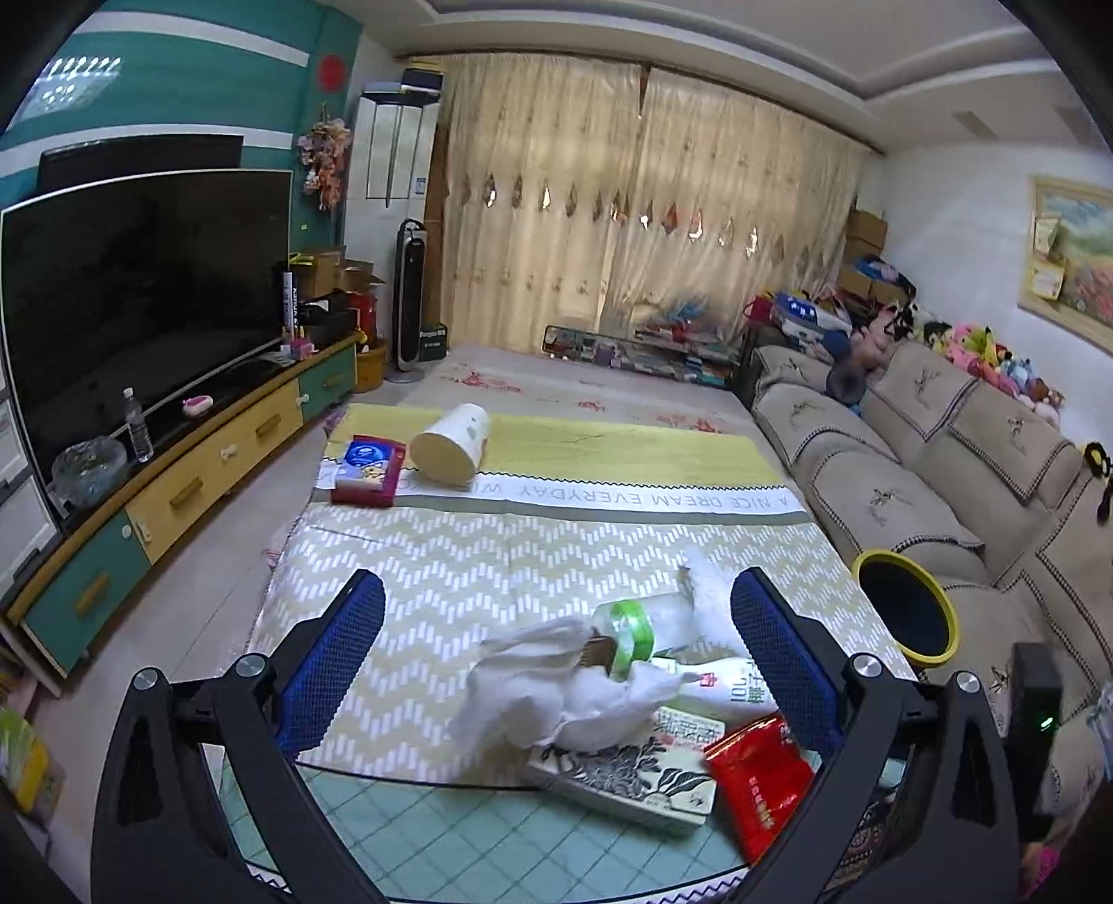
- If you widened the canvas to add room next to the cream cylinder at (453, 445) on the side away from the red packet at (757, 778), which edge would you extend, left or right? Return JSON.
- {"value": "left"}
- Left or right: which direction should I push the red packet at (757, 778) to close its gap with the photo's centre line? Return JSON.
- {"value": "left"}
